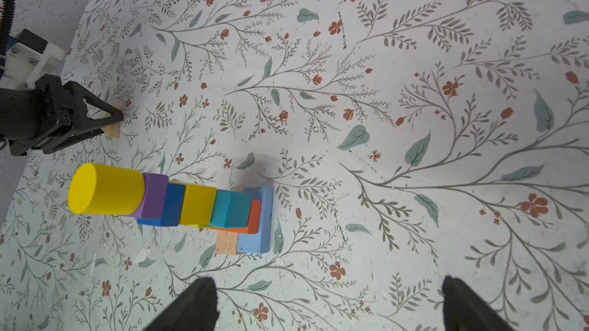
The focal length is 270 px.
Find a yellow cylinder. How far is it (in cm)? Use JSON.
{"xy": [107, 189], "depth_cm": 17.1}
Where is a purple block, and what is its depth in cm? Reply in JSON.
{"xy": [156, 182], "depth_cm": 19.5}
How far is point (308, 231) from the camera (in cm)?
26.5
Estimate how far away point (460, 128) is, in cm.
23.3
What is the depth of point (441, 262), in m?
0.215
